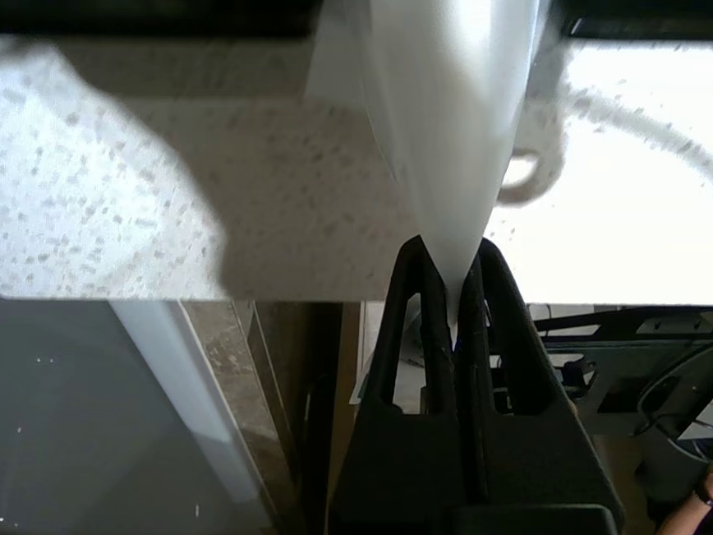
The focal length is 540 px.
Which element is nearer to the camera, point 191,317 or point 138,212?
point 138,212

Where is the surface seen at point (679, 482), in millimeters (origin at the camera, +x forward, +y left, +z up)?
(1188, -765, -510)

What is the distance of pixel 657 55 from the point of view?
0.141m

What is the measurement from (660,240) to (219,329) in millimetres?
459

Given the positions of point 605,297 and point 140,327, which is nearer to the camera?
point 605,297

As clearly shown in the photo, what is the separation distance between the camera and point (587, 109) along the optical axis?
155mm

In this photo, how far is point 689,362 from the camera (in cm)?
36.2

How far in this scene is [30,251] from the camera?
0.215 m

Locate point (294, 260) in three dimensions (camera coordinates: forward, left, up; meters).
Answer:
(0.210, 0.023, 0.003)

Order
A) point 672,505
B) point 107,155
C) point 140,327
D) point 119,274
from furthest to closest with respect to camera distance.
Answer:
1. point 672,505
2. point 140,327
3. point 119,274
4. point 107,155

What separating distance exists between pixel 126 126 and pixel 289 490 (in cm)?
84.1

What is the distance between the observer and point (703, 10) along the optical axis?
132 mm

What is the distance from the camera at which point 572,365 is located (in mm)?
376

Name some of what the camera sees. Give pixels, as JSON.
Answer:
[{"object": "white sachet", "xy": [444, 98]}]

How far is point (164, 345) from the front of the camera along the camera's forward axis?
21.36 inches

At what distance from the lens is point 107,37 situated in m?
0.150

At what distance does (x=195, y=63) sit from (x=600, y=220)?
5.60 inches

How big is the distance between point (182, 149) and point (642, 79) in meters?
0.141
